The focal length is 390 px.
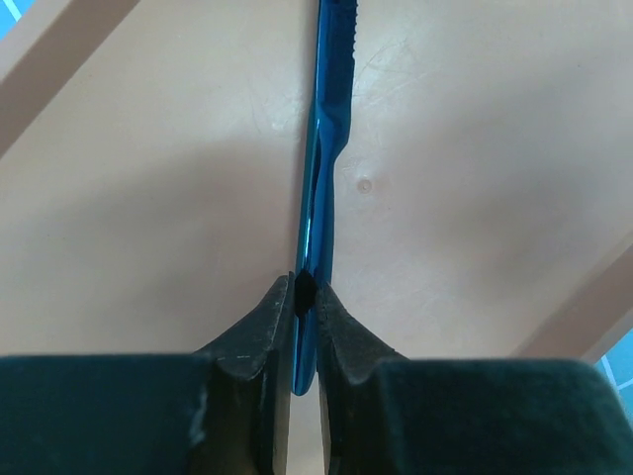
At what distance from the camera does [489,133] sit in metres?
0.15

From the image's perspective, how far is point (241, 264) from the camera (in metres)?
0.15

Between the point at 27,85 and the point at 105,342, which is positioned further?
the point at 105,342

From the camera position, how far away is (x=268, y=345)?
0.09 meters

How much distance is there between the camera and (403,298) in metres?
0.16

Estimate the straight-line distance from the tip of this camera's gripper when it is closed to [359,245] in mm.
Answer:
28

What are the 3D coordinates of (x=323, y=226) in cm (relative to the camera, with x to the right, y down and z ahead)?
(0.5, -0.5, 14.5)

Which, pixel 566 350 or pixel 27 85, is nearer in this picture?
pixel 27 85

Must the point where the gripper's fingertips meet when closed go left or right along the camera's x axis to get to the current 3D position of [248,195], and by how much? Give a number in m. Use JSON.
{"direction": "left", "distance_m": 0.021}

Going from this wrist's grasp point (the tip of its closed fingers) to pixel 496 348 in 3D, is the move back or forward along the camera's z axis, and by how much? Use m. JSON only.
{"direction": "forward", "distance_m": 0.019}

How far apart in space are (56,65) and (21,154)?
3.5 centimetres

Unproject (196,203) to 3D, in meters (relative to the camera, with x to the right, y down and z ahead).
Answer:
(-0.043, -0.014, 0.147)

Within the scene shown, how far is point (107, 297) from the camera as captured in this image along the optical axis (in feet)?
0.49

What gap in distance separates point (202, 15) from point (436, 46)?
0.09m

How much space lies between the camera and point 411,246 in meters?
0.16

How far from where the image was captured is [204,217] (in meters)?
0.15

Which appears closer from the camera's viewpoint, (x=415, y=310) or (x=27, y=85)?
(x=27, y=85)

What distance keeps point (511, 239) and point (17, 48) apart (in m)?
0.19

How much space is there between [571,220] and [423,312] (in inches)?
2.90

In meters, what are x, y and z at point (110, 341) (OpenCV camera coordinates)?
(-0.079, 0.040, 0.152)

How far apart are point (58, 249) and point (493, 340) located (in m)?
0.18

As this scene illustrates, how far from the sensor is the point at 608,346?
0.15 meters

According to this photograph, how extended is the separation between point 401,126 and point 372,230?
4.1 cm

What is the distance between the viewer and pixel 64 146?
140 millimetres

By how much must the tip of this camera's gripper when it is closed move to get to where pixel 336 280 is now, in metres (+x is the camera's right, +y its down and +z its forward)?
(0.013, -0.003, 0.007)
